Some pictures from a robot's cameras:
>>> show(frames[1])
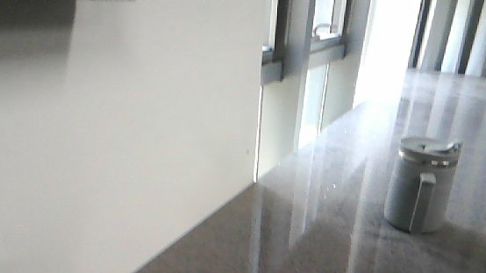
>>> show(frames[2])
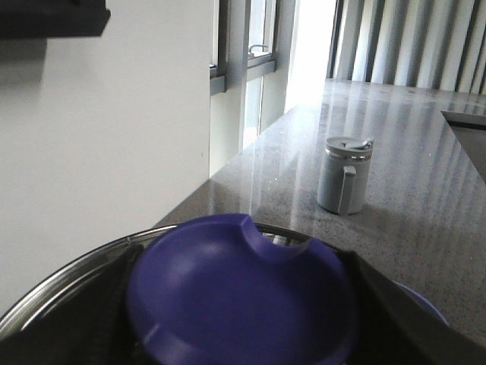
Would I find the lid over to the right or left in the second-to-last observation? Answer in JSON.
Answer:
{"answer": "right"}
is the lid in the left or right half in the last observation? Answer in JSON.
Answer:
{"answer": "right"}
